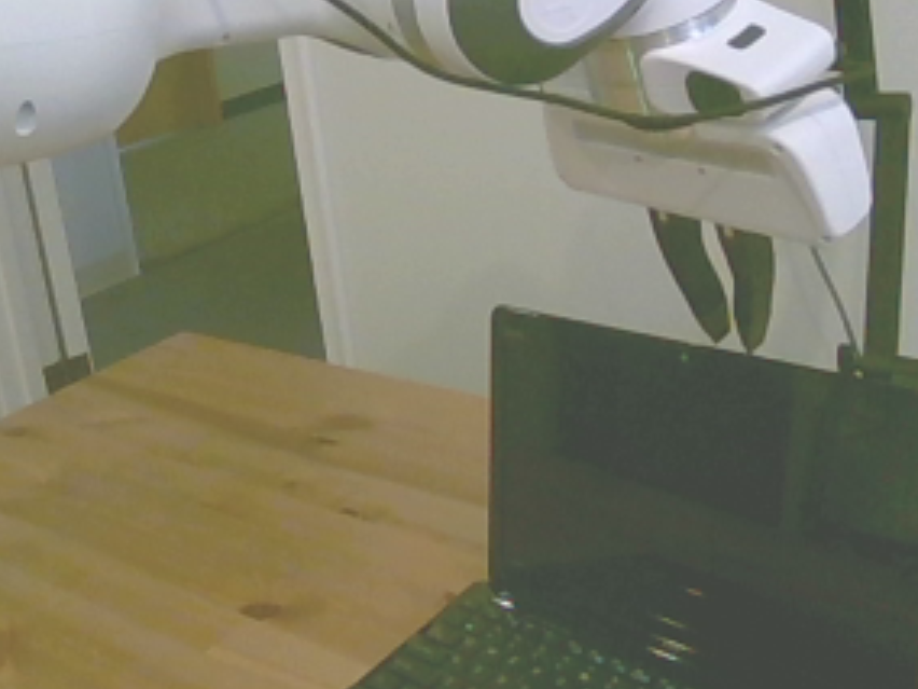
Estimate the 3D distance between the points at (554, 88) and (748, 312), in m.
0.166
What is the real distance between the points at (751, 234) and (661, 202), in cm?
5.5
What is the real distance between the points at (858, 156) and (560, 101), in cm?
17.5
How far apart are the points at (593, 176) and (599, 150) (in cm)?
2.3
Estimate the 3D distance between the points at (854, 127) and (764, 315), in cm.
14.2
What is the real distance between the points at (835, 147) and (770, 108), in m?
0.043
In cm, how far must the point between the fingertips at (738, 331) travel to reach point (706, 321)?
1.9
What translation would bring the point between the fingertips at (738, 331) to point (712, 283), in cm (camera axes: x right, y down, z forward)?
-1.5, -2.8, 0.2
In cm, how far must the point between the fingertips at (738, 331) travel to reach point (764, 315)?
3.5
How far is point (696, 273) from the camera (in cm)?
74.5
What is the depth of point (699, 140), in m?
0.667
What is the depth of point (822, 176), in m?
0.611
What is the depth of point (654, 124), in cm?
66.5
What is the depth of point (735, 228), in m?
0.689
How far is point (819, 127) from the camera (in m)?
0.611
